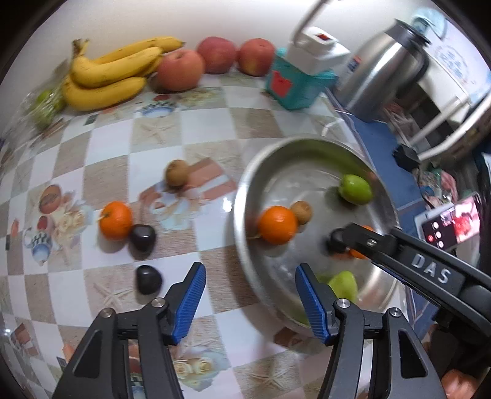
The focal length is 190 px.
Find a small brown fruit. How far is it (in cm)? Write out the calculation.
Pixel: (302, 211)
Opposite edges: (297, 201), (308, 221)
Size in the image = sqrt((308 - 297)**2 + (221 - 201)**2) = 23 px
Physical size ~ 2.4 cm
Depth = focal length * physical size / size in the image = 190 * 2.4 / 23 = 19.8 cm
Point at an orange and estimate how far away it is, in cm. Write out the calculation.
Pixel: (278, 225)
Opposite edges: (263, 239), (291, 211)
Size in the image = sqrt((291 - 263)**2 + (239 - 211)**2) = 40 px
Physical size ~ 3.6 cm
Depth = focal length * physical size / size in the image = 190 * 3.6 / 40 = 17.1 cm
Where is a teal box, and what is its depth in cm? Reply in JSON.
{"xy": [295, 89], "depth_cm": 22.0}
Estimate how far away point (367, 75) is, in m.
0.235
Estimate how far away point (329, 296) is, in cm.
7.8
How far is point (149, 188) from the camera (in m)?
0.174
